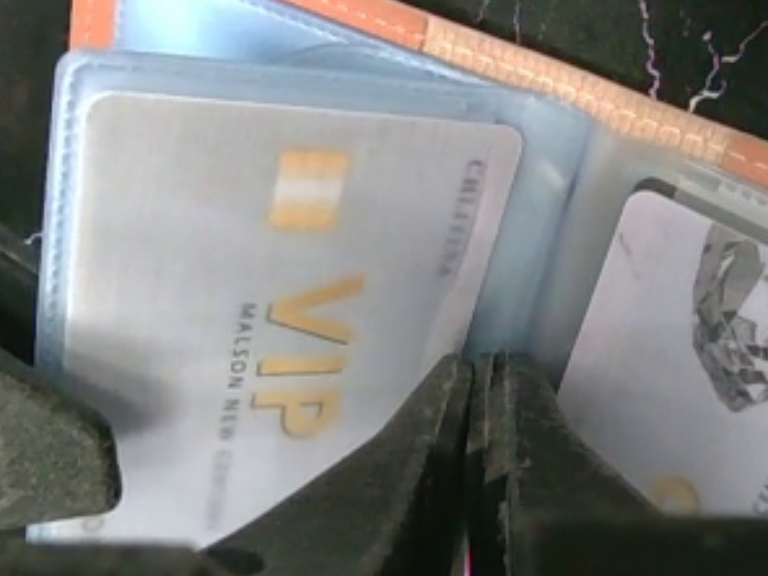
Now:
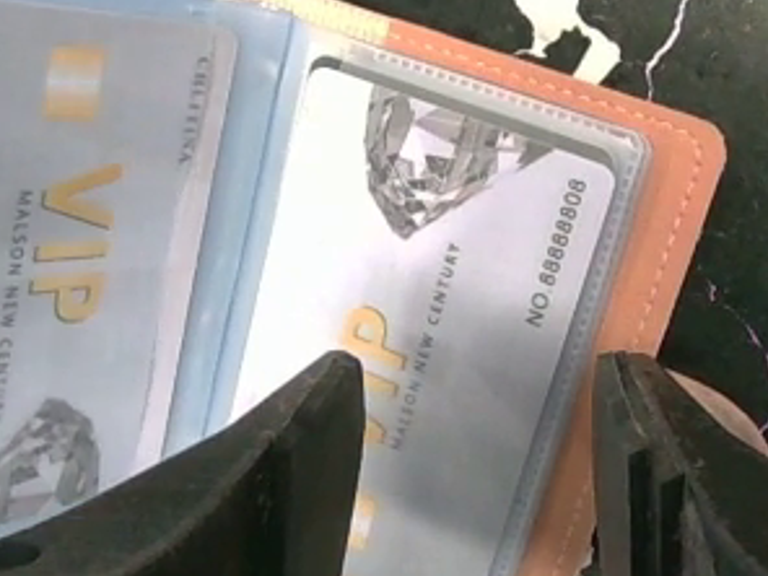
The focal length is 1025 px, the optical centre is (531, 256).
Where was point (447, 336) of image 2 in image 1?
out of view
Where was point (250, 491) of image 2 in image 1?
on the gripper
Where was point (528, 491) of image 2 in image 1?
out of view
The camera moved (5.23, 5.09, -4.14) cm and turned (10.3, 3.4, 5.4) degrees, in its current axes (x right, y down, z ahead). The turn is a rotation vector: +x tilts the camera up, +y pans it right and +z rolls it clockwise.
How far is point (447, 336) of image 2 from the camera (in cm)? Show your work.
Same point in image 1: out of view, so can't triangulate
Depth by eye ~ 16.8 cm
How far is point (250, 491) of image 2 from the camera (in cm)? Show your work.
Same point in image 1: it moves with the camera, so can't triangulate
Depth by eye ~ 9.2 cm
